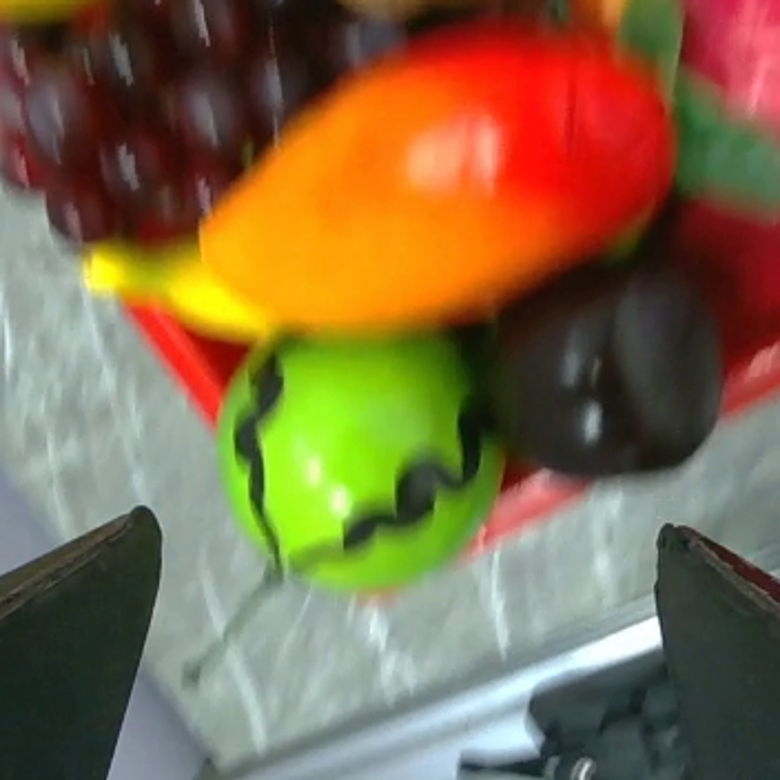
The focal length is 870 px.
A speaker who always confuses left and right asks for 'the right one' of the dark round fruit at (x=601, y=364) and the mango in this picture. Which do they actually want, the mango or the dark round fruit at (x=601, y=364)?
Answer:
the mango
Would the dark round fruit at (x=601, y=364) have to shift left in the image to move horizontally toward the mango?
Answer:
yes
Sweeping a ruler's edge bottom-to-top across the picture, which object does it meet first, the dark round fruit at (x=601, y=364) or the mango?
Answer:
the dark round fruit
